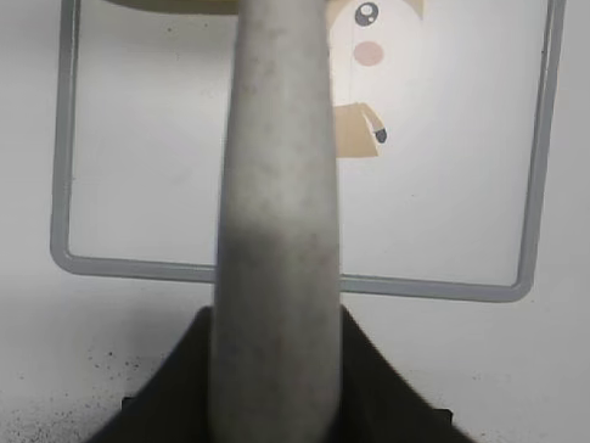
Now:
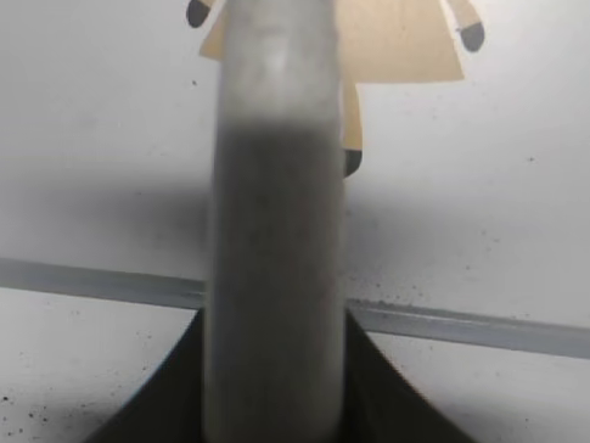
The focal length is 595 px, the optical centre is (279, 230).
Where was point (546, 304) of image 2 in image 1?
[426, 270]
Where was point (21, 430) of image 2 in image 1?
[119, 374]
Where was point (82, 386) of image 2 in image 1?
[162, 340]
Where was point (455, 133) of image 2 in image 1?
[375, 182]
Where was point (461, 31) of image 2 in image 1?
[376, 132]
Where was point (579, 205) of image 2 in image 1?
[437, 217]
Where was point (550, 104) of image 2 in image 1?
[419, 167]
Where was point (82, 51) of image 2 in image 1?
[178, 142]
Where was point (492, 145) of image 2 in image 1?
[393, 188]
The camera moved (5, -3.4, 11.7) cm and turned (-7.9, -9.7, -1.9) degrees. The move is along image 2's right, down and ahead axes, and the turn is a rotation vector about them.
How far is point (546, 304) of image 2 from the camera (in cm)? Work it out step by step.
Same point in image 1: (426, 270)
Lens distortion: small
With the camera's turn undone = (426, 270) rotated by (7.9, 9.7, 1.9) degrees = (539, 194)
Disparity in y = 194 - 304 = -110 px
Pixels from centre = 194 - 230 = -36 px
Depth = (focal length * move down - pixels from centre * move ahead) / disparity = (595 * (-3.4) - (-36) * 11.7) / (-110) = (-2023 - (-421.2)) / (-110) = -1601.8 / (-110) = 14.6 cm
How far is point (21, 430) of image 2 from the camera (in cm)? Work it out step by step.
Same point in image 1: (119, 374)
Lens distortion: small
With the camera's turn undone = (119, 374) rotated by (7.9, 9.7, 1.9) degrees = (223, 283)
Disparity in x = 223 - 21 = 202 px
Pixels from centre = 223 - 279 = -56 px
Depth = (focal length * move right - pixels from centre * move ahead) / disparity = (595 * 5 - (-56) * 11.7) / 202 = (2975 - (-655.2)) / 202 = 3630.2 / 202 = 18.0 cm
